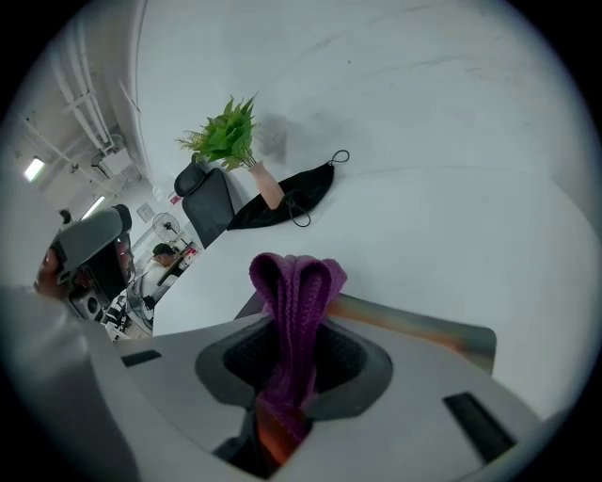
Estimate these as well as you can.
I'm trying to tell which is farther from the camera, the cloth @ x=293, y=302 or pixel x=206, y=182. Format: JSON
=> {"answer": "pixel x=206, y=182"}
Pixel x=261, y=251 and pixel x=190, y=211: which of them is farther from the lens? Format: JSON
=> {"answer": "pixel x=190, y=211"}
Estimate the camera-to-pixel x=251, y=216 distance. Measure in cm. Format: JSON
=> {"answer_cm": 41.5}
